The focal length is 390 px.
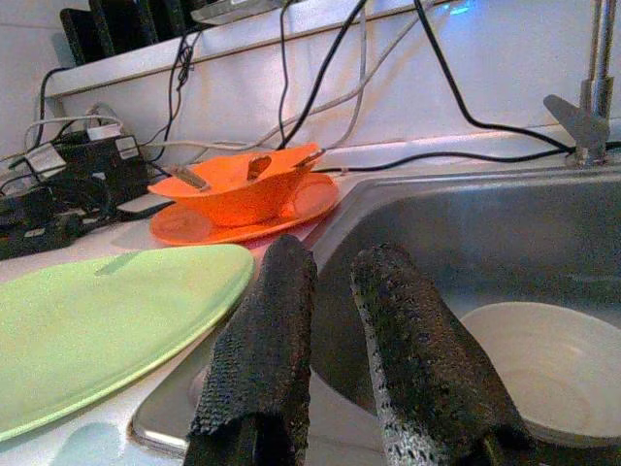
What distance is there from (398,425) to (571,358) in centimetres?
41.4

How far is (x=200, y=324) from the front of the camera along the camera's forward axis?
0.245 metres

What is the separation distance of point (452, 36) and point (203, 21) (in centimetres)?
34.2

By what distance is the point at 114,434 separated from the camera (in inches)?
7.36

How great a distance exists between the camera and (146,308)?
294 mm

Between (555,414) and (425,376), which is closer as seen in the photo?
(425,376)

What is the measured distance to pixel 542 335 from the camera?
40.3 centimetres

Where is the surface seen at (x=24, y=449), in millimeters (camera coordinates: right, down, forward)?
(-140, 109, 189)

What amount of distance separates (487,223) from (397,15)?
0.933 feet

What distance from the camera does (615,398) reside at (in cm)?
33.8

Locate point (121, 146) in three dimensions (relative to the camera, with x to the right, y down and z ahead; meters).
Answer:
(-0.330, -0.143, 0.674)

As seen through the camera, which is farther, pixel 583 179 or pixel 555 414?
pixel 583 179

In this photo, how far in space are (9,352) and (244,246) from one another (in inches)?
7.59

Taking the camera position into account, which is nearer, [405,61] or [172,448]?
[172,448]

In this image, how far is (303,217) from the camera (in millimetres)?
399

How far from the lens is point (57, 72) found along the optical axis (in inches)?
29.81

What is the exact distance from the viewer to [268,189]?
1.292 feet

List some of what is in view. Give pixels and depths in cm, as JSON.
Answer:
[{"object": "white bowl", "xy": [544, 374], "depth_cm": 37.6}]
